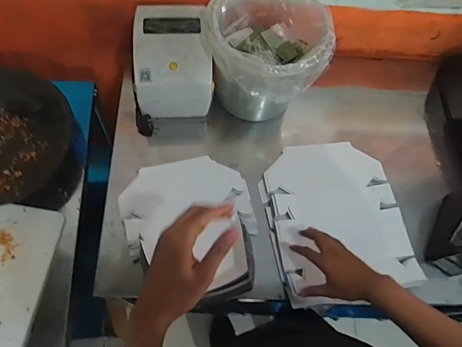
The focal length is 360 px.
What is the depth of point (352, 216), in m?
0.780
